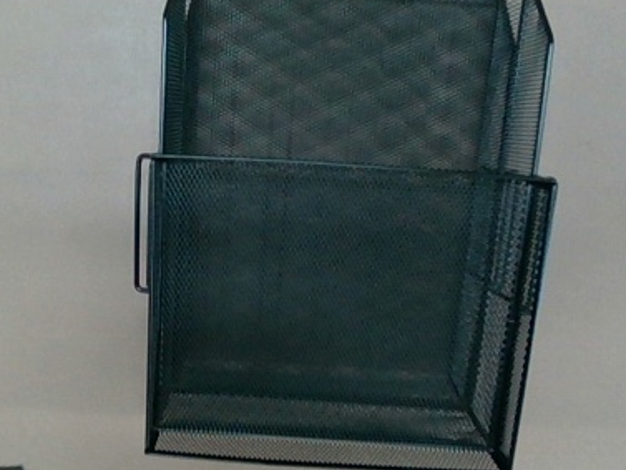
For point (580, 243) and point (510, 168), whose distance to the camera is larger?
Point (580, 243).
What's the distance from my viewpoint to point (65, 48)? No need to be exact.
About 51 centimeters.
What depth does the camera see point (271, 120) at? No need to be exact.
About 53 centimeters.
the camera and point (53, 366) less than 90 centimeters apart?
Yes.
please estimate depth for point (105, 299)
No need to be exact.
About 55 centimeters.
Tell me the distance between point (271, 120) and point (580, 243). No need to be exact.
About 28 centimeters.
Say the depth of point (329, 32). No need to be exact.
About 52 centimeters.
